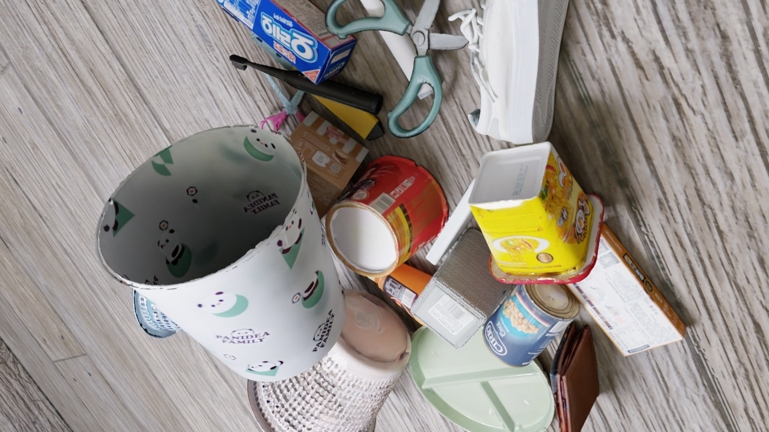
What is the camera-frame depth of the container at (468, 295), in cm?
68.7
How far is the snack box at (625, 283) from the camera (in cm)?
62.9
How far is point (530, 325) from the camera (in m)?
0.64
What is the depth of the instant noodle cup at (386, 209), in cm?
70.8
